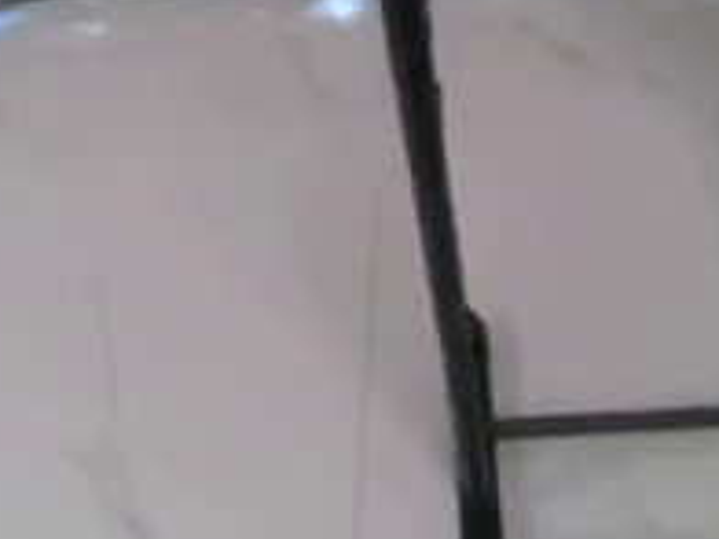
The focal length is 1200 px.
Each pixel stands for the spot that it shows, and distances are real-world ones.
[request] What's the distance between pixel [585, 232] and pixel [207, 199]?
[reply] Just about 17.1 inches.
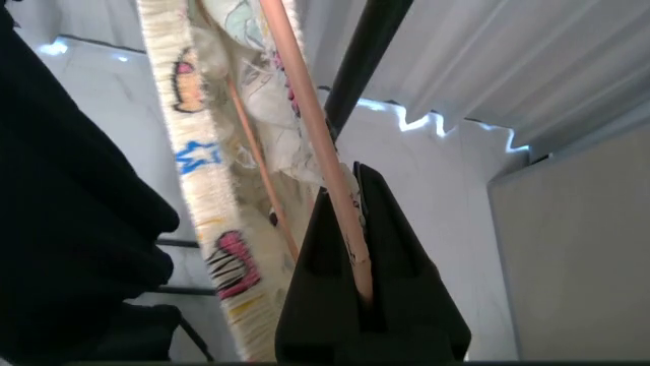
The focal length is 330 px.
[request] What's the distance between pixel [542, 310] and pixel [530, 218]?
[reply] Just about 12.9 inches.
